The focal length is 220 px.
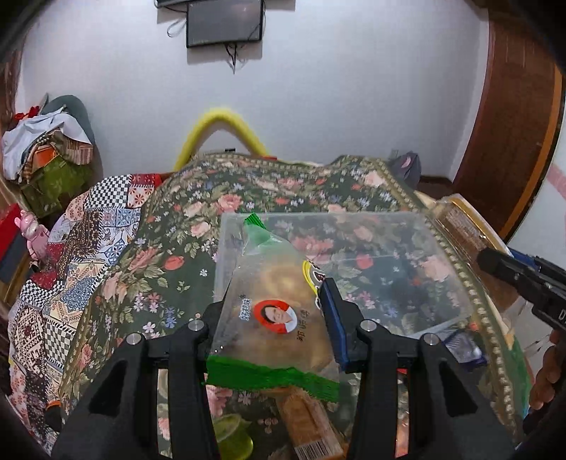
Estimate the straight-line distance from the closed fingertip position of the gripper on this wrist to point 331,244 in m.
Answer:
0.16

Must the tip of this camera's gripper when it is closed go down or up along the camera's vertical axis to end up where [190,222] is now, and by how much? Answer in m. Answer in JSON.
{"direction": "up", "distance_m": 0.044}

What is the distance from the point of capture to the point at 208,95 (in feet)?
3.30

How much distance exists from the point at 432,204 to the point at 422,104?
1360 millimetres

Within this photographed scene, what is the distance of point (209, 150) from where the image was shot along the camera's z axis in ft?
4.05

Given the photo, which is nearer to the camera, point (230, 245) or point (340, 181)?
point (230, 245)

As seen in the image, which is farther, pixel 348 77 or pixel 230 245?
pixel 348 77

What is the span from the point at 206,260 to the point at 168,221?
0.15 metres

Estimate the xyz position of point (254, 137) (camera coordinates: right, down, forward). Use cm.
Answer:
(-17.9, -55.1, 123.5)

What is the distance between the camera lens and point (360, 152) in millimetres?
1441

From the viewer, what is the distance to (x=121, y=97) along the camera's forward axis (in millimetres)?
840

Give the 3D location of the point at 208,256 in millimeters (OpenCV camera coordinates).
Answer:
(-99, 37, 272)

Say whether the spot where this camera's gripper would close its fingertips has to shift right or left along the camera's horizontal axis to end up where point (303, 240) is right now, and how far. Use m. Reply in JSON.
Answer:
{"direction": "right", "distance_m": 0.024}

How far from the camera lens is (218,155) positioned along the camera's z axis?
0.59 metres

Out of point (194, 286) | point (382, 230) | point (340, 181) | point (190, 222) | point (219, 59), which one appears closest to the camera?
point (194, 286)

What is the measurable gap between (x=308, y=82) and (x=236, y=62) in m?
0.43

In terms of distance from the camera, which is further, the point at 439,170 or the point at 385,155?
the point at 439,170

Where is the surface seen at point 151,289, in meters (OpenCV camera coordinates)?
(-0.167, 0.077, 0.232)

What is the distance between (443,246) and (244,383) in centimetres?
39.4

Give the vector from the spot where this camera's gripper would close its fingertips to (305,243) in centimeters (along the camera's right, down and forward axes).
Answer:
(2.8, -1.6, 14.3)

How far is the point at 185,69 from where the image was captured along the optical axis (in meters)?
0.86

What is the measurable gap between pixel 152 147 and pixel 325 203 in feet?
4.08

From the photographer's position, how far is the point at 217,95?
1.02m

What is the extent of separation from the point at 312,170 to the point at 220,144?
85.7 cm

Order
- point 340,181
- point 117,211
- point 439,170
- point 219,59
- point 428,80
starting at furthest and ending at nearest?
point 439,170 > point 428,80 > point 219,59 > point 117,211 > point 340,181

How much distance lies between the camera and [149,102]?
93.2cm

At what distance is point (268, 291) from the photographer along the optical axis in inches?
3.67
